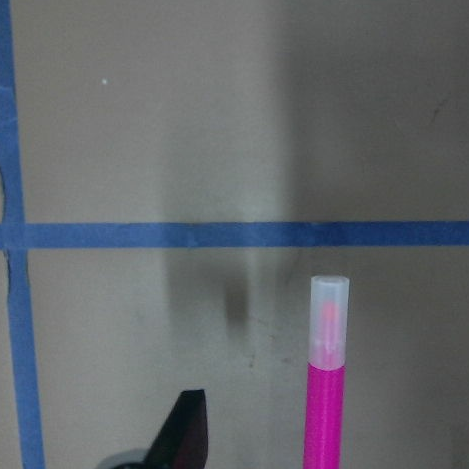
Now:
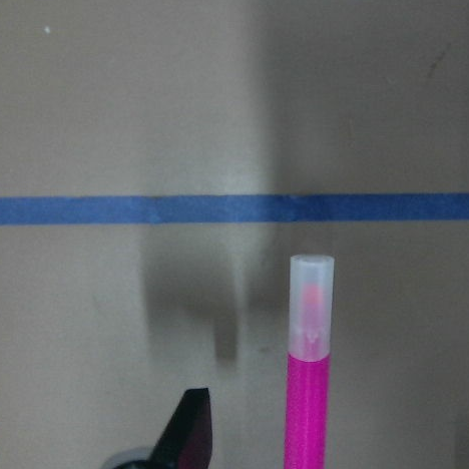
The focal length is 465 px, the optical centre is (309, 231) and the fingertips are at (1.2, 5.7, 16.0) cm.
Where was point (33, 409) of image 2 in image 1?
[81, 411]
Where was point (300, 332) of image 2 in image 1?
[318, 343]
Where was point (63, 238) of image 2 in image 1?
[112, 259]
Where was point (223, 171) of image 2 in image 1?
[253, 202]
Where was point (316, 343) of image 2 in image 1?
[333, 353]
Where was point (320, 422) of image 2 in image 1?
[336, 426]
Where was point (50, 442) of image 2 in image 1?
[95, 442]
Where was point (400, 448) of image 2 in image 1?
[408, 450]
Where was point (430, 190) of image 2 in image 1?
[434, 219]
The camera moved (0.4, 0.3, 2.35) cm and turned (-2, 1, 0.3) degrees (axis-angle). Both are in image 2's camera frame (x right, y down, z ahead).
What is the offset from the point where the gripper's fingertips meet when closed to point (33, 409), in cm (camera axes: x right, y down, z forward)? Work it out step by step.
Match in image 1: (81, 411)
Lens distortion: small
With the camera's turn undone = (81, 411) rotated by (2, -1, -0.3) degrees = (75, 395)
Parallax in x = 75 − 33 = 42 px
Pixels from centre = 75 − 309 = -234 px
Depth = (focal length × move right − pixels from centre × move ahead) / parallax = (465 × 0.4 − (-234) × 2.35) / 42 = (186 − (-549.9)) / 42 = 735.9 / 42 = 17.5 cm
Right of the camera = (x − centre x) × depth / focal length = (33 − 309) × 17.5 / 465 = -10.4 cm
Down from the camera = (y − centre y) × depth / focal length = (409 − 231) × 17.5 / 465 = 6.7 cm
From the fingertips = (right, down, depth) − fingertips = (-10.4, 6.7, 17.5) − (1.2, 5.7, 16.0) = (-11.6, 1.0, 1.5) cm
Between the fingers? no
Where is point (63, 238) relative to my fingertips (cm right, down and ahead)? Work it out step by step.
Match in image 1: (112, 259)
Lens distortion: small
With the camera's turn undone = (112, 259) rotated by (2, -1, -0.3) degrees = (103, 244)
Parallax in x = 103 − 63 = 40 px
Pixels from centre = 103 − 309 = -206 px
Depth = (focal length × move right − pixels from centre × move ahead) / parallax = (465 × 0.4 − (-206) × 2.35) / 40 = (186 − (-484.1)) / 40 = 670.1 / 40 = 16.8 cm
Right of the camera = (x − centre x) × depth / focal length = (63 − 309) × 16.8 / 465 = -8.9 cm
Down from the camera = (y − centre y) × depth / focal length = (238 − 231) × 16.8 / 465 = 0.3 cm
From the fingertips = (right, down, depth) − fingertips = (-8.9, 0.3, 16.8) − (1.2, 5.7, 16.0) = (-10.1, -5.4, 0.8) cm
Between the fingers? no
